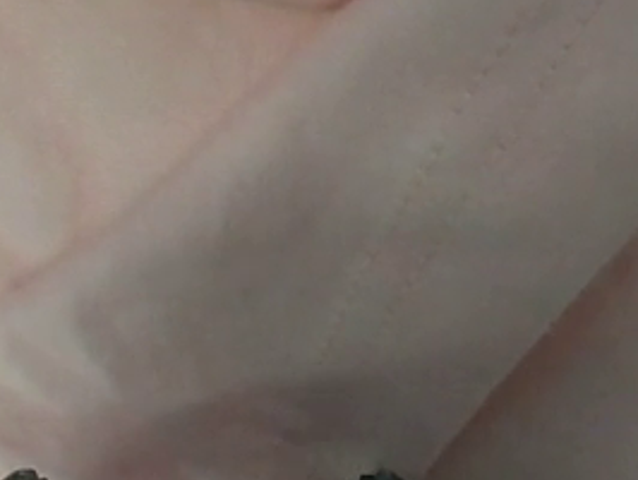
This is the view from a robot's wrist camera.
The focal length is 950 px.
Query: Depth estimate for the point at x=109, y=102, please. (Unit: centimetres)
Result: 15.1 cm
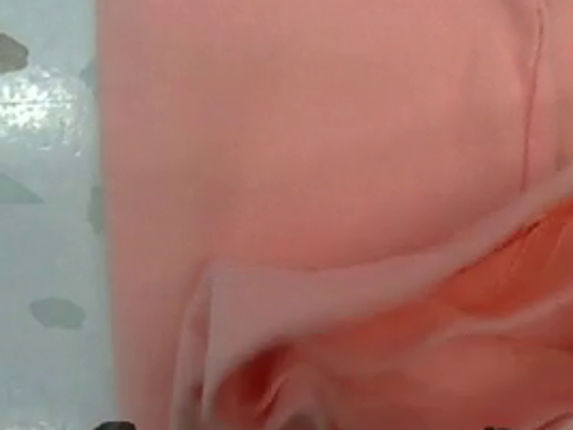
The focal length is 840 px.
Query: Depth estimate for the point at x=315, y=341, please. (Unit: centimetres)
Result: 17.4 cm
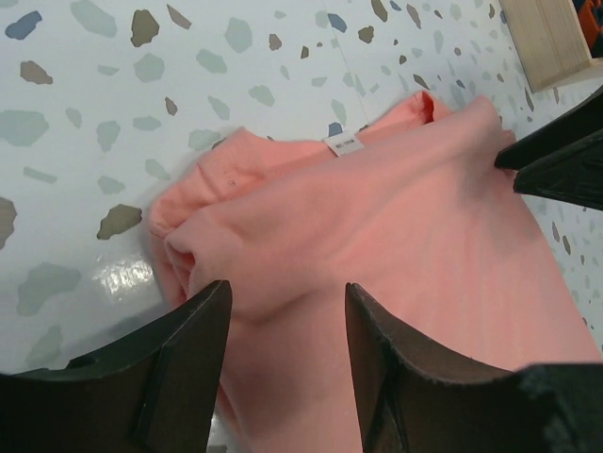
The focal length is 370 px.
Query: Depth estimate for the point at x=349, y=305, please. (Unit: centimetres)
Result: 13.4 cm
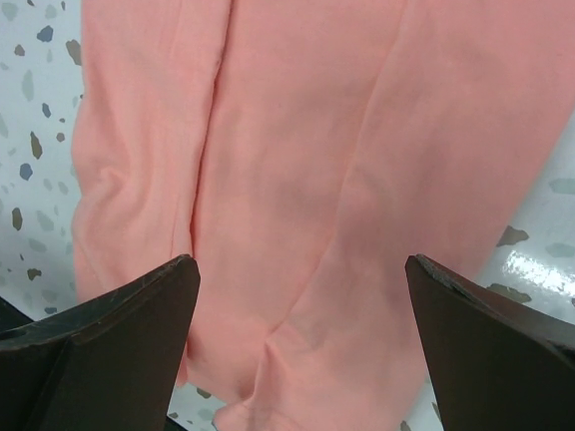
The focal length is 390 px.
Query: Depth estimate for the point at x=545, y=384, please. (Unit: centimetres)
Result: 6.3 cm
